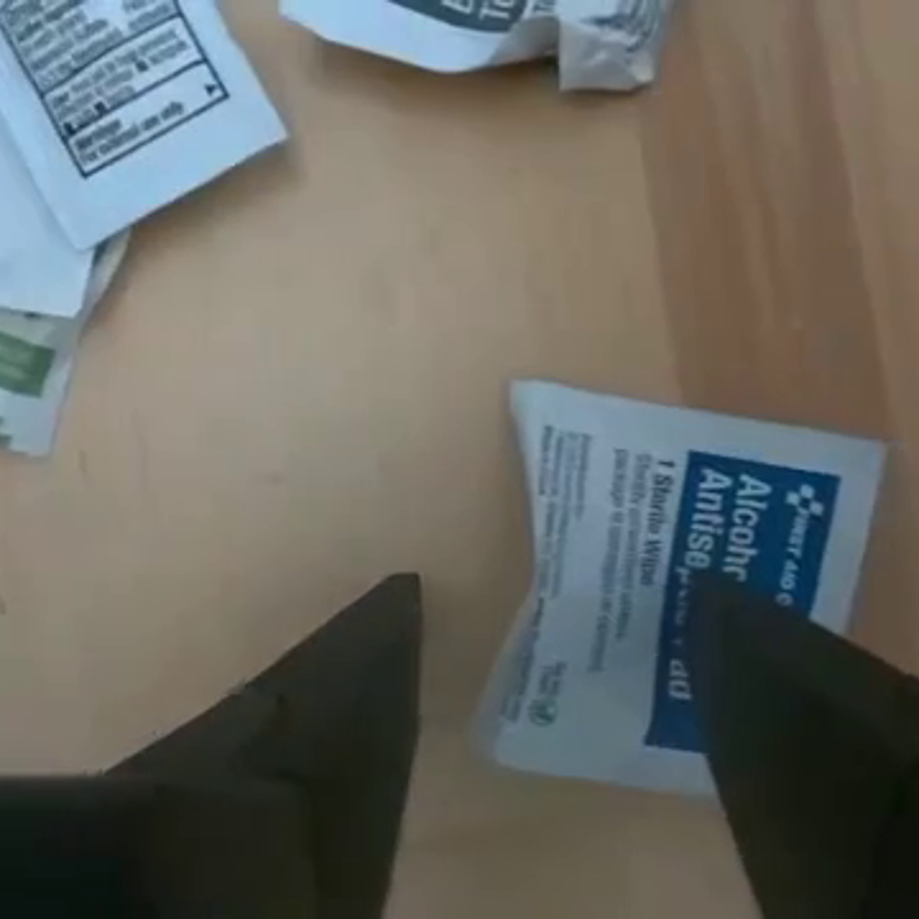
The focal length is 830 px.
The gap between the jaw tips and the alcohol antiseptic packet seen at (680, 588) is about 0.6 in.
